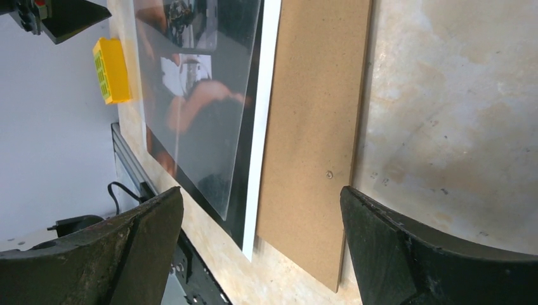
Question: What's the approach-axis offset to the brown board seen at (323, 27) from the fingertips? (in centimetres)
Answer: 6.9

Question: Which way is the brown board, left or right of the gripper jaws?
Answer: right

